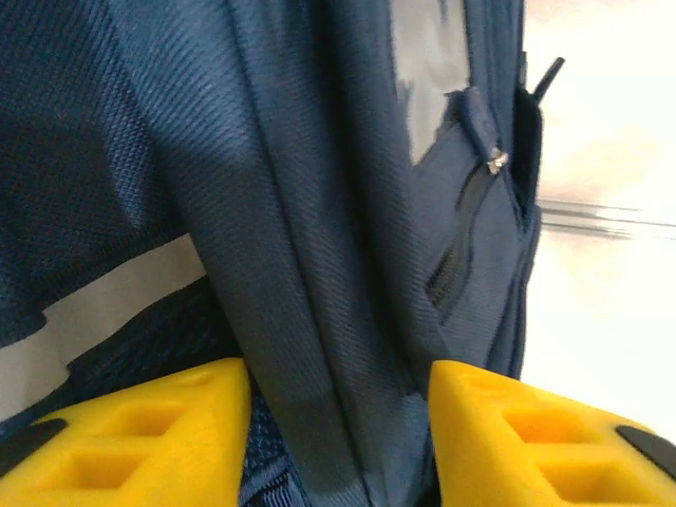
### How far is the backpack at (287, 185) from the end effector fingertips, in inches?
The straight-line distance between the gripper tips and the backpack at (287, 185) is 1.9 in.

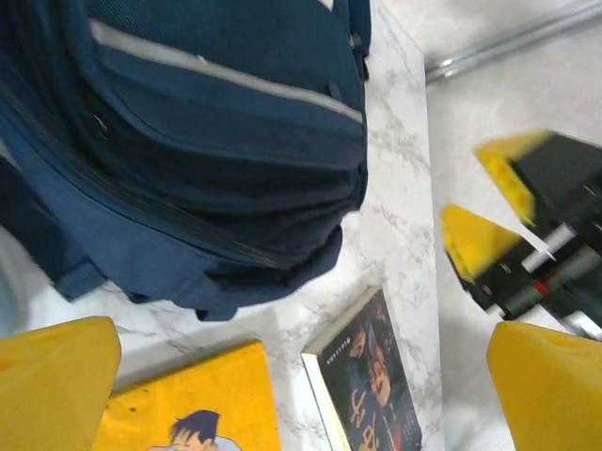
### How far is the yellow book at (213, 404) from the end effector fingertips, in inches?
The straight-line distance between the gripper tips and the yellow book at (213, 404) is 7.3 in.

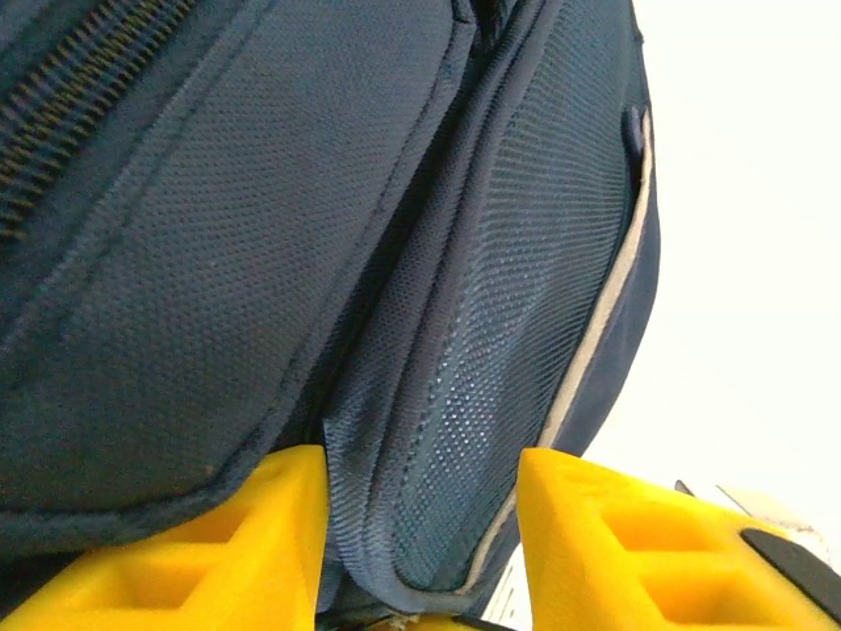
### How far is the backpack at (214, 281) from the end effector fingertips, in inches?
The straight-line distance between the gripper tips and the backpack at (214, 281) is 2.1 in.

